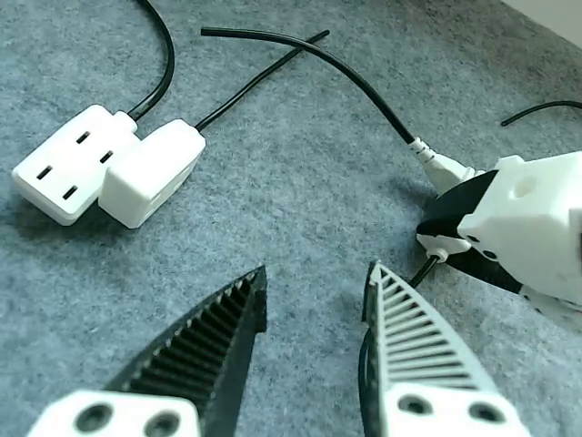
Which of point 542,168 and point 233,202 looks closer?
point 542,168

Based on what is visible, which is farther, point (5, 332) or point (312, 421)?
point (312, 421)

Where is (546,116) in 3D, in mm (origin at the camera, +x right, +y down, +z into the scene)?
(198, -79, 320)

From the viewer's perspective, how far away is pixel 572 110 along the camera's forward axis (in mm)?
334

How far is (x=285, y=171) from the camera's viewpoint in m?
0.23

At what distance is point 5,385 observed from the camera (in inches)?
5.96

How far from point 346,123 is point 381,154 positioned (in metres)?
0.03

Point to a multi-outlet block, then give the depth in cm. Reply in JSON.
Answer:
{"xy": [64, 164], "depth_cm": 16.8}

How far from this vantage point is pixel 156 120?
21.4cm

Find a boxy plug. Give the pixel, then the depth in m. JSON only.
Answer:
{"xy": [150, 174], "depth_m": 0.165}

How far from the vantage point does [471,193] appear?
172mm

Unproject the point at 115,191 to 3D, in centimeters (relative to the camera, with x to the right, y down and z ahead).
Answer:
(-7.1, -1.1, 16.5)

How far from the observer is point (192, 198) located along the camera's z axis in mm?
203

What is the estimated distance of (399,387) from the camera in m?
0.08

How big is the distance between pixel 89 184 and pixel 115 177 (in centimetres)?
2.0

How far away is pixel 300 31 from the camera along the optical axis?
10.72 inches

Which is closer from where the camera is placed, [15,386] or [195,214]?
[15,386]

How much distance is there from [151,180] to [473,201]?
0.428 feet

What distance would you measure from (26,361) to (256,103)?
167 mm
